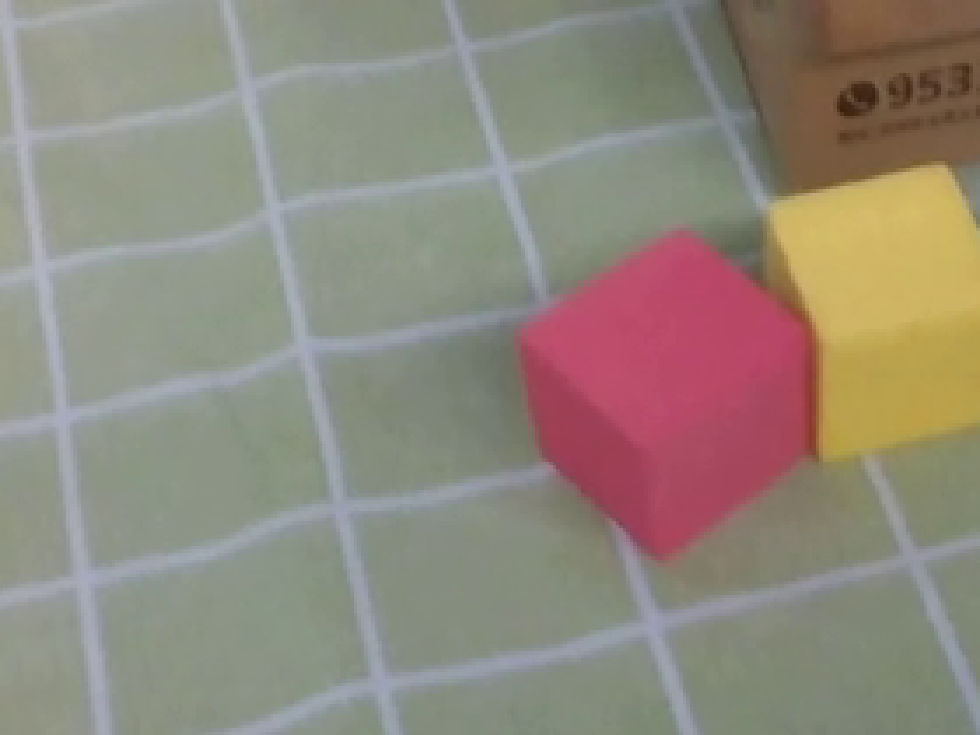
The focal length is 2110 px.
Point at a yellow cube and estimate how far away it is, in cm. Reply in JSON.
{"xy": [887, 271], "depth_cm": 39.3}
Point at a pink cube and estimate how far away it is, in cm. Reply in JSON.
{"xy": [670, 376], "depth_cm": 38.0}
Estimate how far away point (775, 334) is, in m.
0.385
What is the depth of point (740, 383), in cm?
38.1
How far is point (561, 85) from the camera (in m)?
0.487
